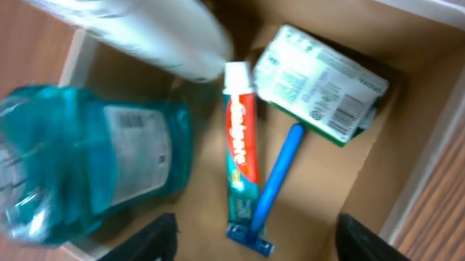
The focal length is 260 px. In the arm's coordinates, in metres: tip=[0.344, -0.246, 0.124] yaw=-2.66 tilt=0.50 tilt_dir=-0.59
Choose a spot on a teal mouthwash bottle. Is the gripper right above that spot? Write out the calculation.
Teal mouthwash bottle: at (80, 173)
Going straight down, the gripper lands at: (295, 171)
Offset right in the picture ≈ -0.087 m
Offset up in the picture ≈ 0.014 m
Picture right, in the arm's axes = (cos(yaw), sin(yaw)) = (cos(-2.66), sin(-2.66)) = (-0.886, -0.463)
Picture up, in the arm's axes = (-sin(yaw), cos(yaw)) = (0.463, -0.886)
Move = offset right × picture right + offset up × picture up = -0.087 × (-0.886, -0.463) + 0.014 × (0.463, -0.886) = (0.084, 0.028) m
New position = tip + move = (0.344, -0.246) + (0.084, 0.028) = (0.428, -0.218) m
Distance to move = √(0.084² + 0.028²) = 0.089 m
Lined up (within 0.02 m)? 0.089 ≥ 0.02, so no
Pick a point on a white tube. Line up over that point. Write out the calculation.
White tube: at (137, 29)
Going straight down, the gripper lands at: (295, 171)
Offset right in the picture ≈ -0.047 m
Offset up in the picture ≈ 0.074 m
Picture right, in the arm's axes = (cos(yaw), sin(yaw)) = (cos(-2.66), sin(-2.66)) = (-0.886, -0.463)
Picture up, in the arm's axes = (-sin(yaw), cos(yaw)) = (0.463, -0.886)
Move = offset right × picture right + offset up × picture up = -0.047 × (-0.886, -0.463) + 0.074 × (0.463, -0.886) = (0.076, -0.044) m
New position = tip + move = (0.344, -0.246) + (0.076, -0.044) = (0.420, -0.290) m
Distance to move = √(0.076² + (-0.044)²) = 0.088 m
Lined up before moving (within 0.02 m)? 0.088 ≥ 0.02, so no
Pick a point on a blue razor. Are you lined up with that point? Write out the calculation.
Blue razor: at (274, 181)
Going straight down, the gripper lands at: (295, 171)
Offset right in the picture ≈ -0.015 m
Offset up in the picture ≈ -0.008 m
Picture right, in the arm's axes = (cos(yaw), sin(yaw)) = (cos(-2.66), sin(-2.66)) = (-0.886, -0.463)
Picture up, in the arm's axes = (-sin(yaw), cos(yaw)) = (0.463, -0.886)
Move = offset right × picture right + offset up × picture up = -0.015 × (-0.886, -0.463) + (-0.008) × (0.463, -0.886) = (0.010, 0.014) m
New position = tip + move = (0.344, -0.246) + (0.010, 0.014) = (0.354, -0.232) m
Distance to move = √(0.010² + 0.014²) = 0.017 m
Lined up (within 0.02 m)? 0.017 < 0.02, so yes
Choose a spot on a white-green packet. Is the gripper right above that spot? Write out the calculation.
White-green packet: at (323, 84)
Going straight down, the gripper lands at: (295, 171)
Offset right in the picture ≈ 0.022 m
Offset up in the picture ≈ 0.068 m
Picture right, in the arm's axes = (cos(yaw), sin(yaw)) = (cos(-2.66), sin(-2.66)) = (-0.886, -0.463)
Picture up, in the arm's axes = (-sin(yaw), cos(yaw)) = (0.463, -0.886)
Move = offset right × picture right + offset up × picture up = 0.022 × (-0.886, -0.463) + 0.068 × (0.463, -0.886) = (0.012, -0.070) m
New position = tip + move = (0.344, -0.246) + (0.012, -0.070) = (0.356, -0.316) m
Distance to move = √(0.012² + (-0.070)²) = 0.071 m
Lined up (within 0.02 m)? 0.071 ≥ 0.02, so no
